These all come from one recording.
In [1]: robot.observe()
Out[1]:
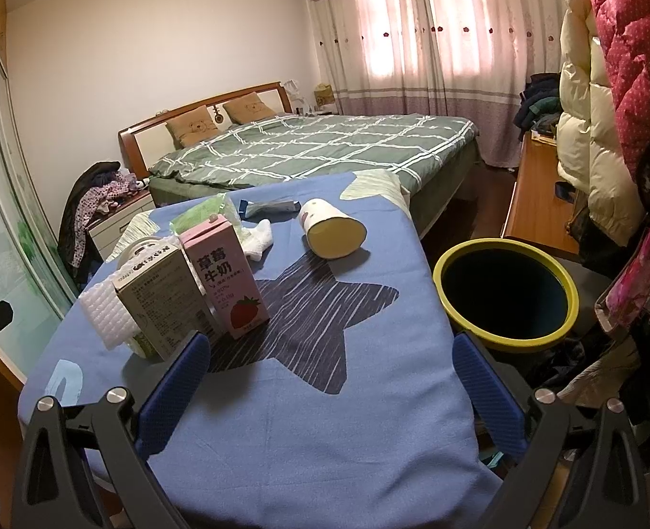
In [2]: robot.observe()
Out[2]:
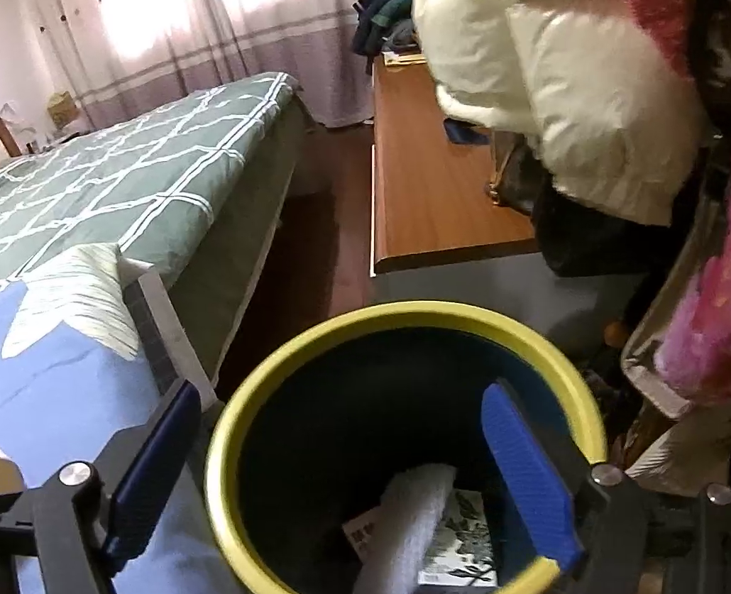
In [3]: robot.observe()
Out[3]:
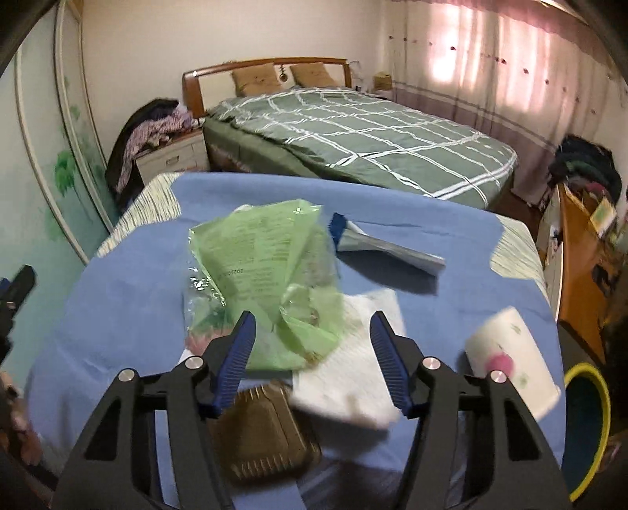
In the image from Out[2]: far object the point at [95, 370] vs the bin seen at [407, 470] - the bin seen at [407, 470]
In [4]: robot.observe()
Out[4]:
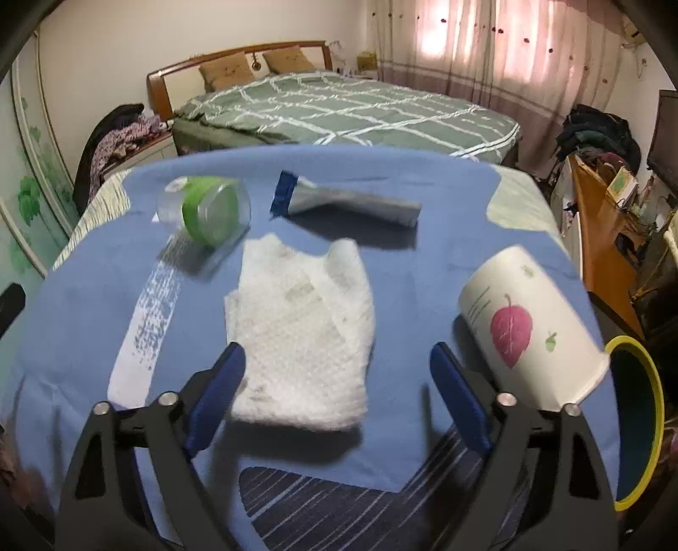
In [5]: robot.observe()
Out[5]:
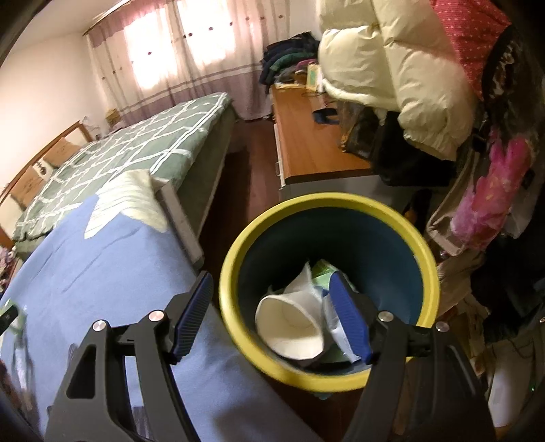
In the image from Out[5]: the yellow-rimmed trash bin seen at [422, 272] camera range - 184 millimeters
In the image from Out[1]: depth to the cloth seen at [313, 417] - 223 millimeters
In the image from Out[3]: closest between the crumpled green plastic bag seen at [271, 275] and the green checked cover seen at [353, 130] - the crumpled green plastic bag
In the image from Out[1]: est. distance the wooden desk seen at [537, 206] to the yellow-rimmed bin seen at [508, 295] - 528 millimeters
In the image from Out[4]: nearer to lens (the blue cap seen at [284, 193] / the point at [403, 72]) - the blue cap seen at [284, 193]
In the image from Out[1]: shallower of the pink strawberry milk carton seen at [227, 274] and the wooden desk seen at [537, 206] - the pink strawberry milk carton
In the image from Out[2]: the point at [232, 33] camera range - 2431 millimeters
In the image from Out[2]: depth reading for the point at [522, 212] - 617 millimeters
